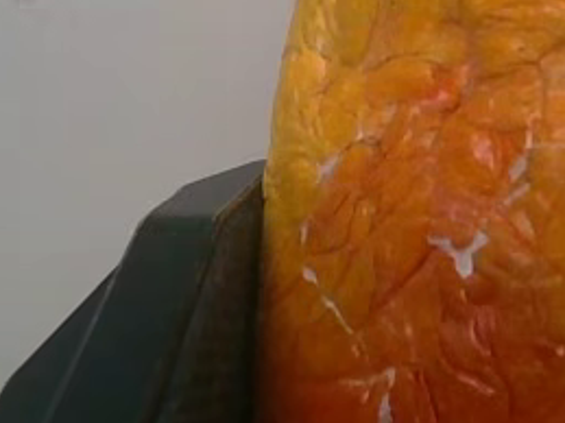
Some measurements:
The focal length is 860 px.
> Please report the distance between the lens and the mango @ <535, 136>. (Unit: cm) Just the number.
6.3
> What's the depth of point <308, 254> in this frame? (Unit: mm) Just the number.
73
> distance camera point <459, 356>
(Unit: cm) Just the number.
6.5
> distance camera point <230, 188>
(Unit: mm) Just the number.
88
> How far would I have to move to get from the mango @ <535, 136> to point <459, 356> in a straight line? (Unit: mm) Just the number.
18
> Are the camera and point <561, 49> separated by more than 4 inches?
No
